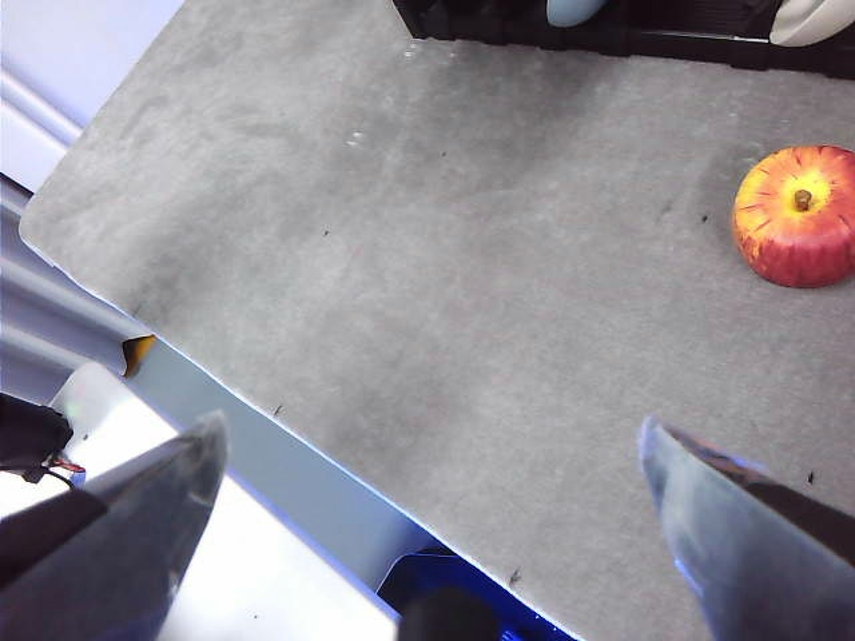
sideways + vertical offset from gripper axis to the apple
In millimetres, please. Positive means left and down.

-178, -11

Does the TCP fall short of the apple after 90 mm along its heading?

Yes

